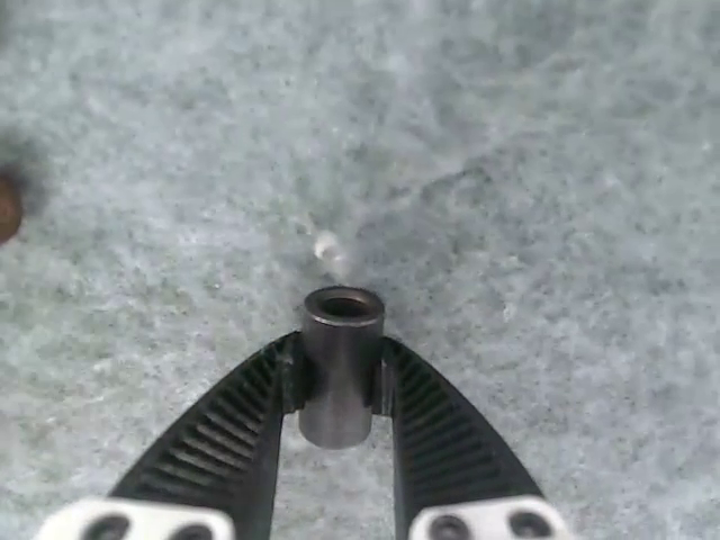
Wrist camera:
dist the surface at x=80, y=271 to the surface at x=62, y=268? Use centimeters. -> 0.4 centimeters.
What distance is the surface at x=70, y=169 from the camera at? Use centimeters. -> 11.2 centimeters.
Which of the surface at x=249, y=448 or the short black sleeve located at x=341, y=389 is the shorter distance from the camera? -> The surface at x=249, y=448.
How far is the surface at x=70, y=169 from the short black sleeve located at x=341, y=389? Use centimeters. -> 7.7 centimeters.
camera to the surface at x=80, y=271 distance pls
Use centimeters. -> 12.0 centimeters.
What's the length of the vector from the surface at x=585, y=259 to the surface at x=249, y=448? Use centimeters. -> 8.3 centimeters.
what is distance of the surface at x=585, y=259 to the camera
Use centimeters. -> 11.7 centimeters.
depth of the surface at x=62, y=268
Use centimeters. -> 12.0 centimeters.
